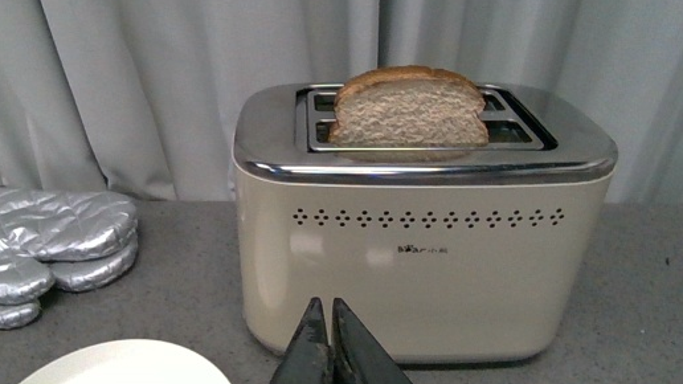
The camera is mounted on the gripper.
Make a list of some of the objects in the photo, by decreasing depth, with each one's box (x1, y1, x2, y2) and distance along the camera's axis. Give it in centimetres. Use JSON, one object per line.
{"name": "cream toaster", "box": [233, 85, 617, 363], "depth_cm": 34.6}
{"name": "bread slice", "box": [328, 66, 488, 147], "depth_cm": 33.6}

